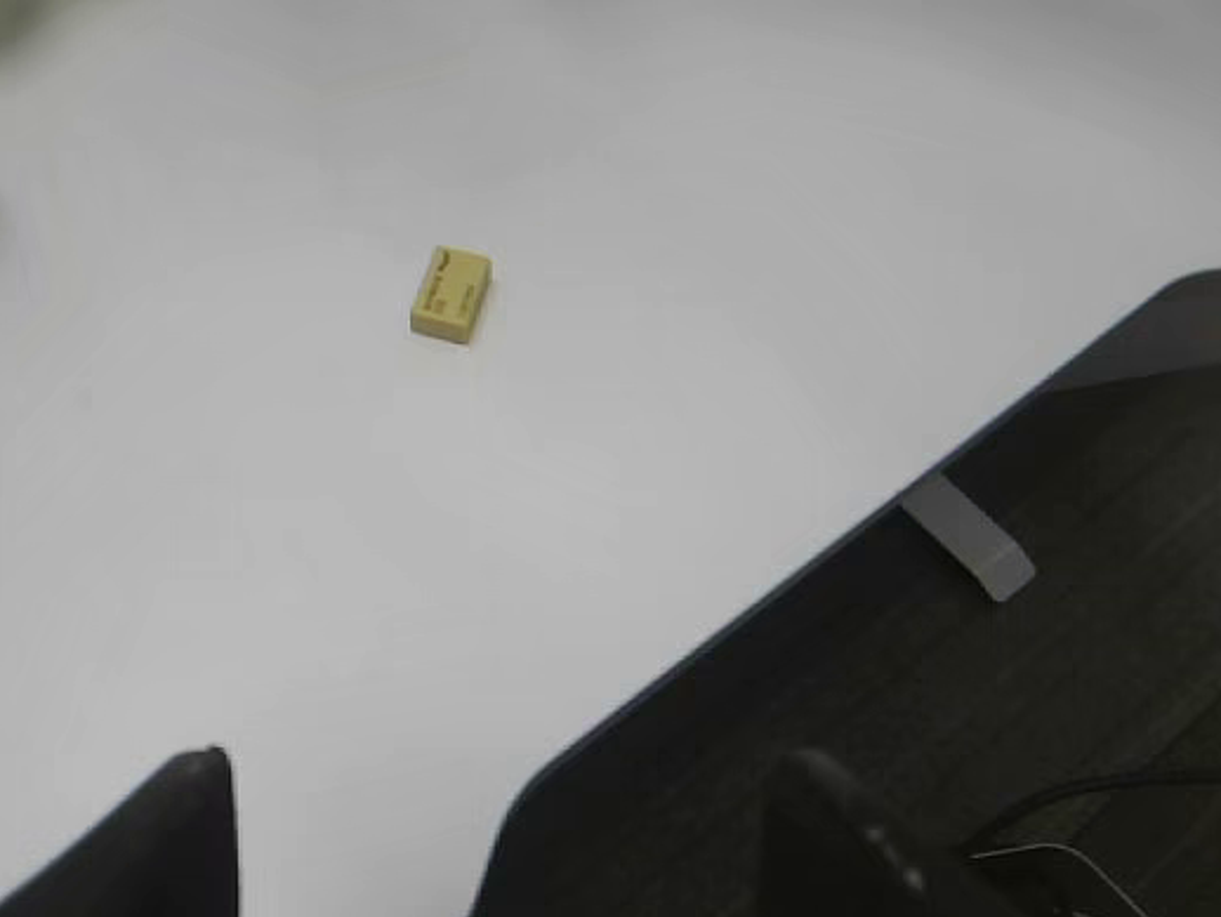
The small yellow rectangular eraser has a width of 22 millimetres.
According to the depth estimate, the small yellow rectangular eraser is 400 millimetres from the camera.
